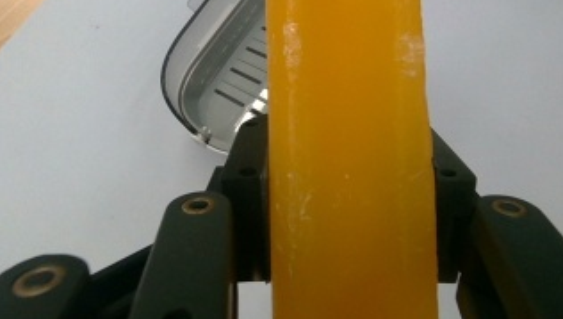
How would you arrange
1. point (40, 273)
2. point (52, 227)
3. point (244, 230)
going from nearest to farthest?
point (40, 273) < point (244, 230) < point (52, 227)

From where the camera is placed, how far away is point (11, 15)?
34.1cm

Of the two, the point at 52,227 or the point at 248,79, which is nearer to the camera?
the point at 248,79

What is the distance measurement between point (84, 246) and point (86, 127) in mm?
82

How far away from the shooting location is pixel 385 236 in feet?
0.24

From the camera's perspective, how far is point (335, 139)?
0.08 metres

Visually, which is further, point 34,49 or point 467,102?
point 34,49

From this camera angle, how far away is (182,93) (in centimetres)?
22.5

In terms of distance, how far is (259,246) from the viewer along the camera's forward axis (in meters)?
0.08

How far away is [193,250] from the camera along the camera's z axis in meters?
0.07

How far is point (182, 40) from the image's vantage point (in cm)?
21.2

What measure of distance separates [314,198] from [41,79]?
11.48 inches

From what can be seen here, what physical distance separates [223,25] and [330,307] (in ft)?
0.67

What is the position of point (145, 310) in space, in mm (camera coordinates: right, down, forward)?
(-18, 21, 54)

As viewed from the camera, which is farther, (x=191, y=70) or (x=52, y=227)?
(x=52, y=227)

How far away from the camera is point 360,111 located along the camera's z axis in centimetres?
7.6

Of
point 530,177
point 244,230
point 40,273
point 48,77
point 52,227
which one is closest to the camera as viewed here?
point 40,273

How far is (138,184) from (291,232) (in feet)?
0.69

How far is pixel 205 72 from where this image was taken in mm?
236

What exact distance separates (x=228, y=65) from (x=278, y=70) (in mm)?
166

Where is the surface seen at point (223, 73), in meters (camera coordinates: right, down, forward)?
(-0.034, -0.052, 0.236)

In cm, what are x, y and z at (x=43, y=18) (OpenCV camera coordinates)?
(-18.2, -10.8, 30.8)

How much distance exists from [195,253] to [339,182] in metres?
0.03
